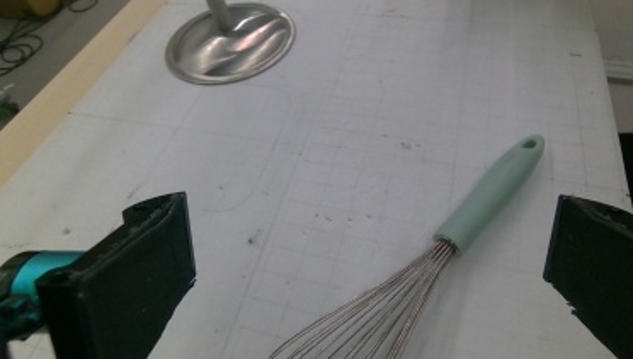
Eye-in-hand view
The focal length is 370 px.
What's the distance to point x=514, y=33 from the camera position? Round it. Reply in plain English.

Approximately 38 cm.

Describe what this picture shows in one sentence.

A whisk with a pale green handle lies on a white, grid-marked tabletop between two dark gripper jaws, with a round shiny metal base standing further back.

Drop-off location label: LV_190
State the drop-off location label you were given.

LV_190

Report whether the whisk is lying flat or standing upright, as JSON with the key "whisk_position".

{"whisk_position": "lying flat"}

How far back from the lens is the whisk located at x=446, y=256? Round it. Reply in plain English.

24 cm or so.

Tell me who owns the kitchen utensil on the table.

I can't tell who owns it from the photo.

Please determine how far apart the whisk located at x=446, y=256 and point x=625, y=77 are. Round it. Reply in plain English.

Around 138 cm.

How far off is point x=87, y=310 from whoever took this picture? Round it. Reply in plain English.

6 cm, roughly.

